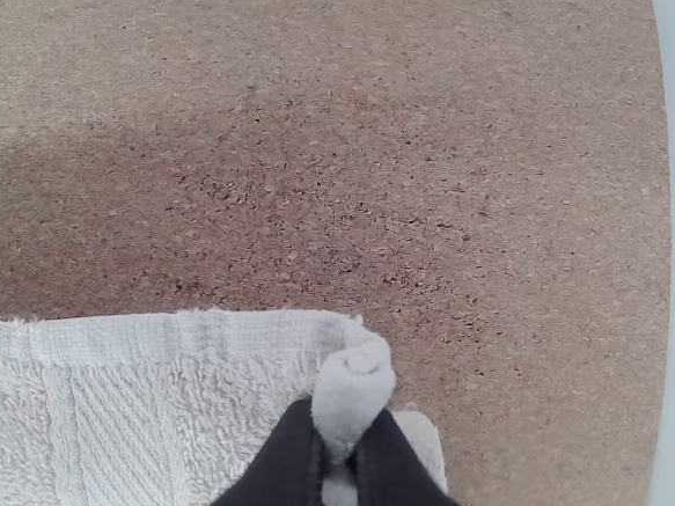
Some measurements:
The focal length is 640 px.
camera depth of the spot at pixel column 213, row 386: 141 mm.
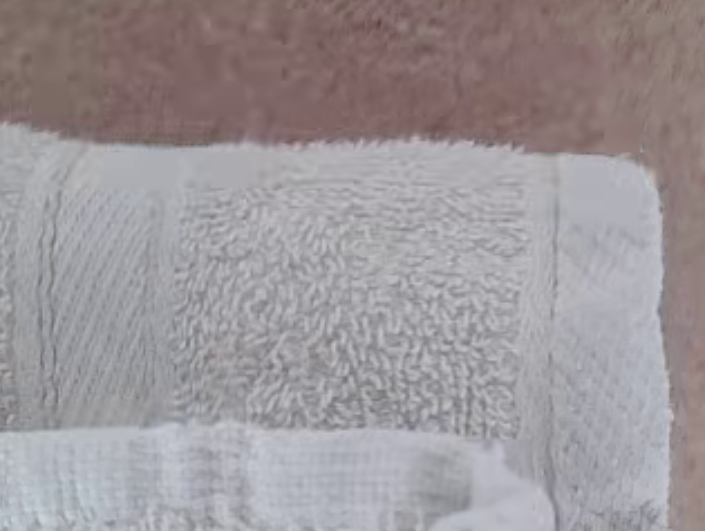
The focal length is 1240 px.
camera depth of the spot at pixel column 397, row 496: 96 mm.
